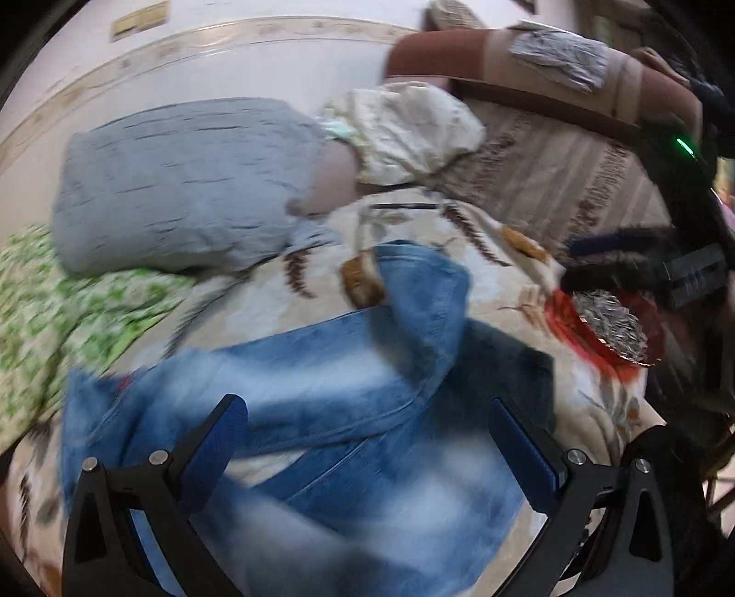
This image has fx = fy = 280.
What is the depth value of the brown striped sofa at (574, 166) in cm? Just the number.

40.0

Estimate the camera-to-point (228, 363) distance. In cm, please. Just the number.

25.5

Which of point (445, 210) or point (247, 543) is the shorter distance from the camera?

point (247, 543)

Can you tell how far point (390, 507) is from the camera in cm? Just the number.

19.1

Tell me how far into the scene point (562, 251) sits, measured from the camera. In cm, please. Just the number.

43.1

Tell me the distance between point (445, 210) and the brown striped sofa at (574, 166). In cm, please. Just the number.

32.2

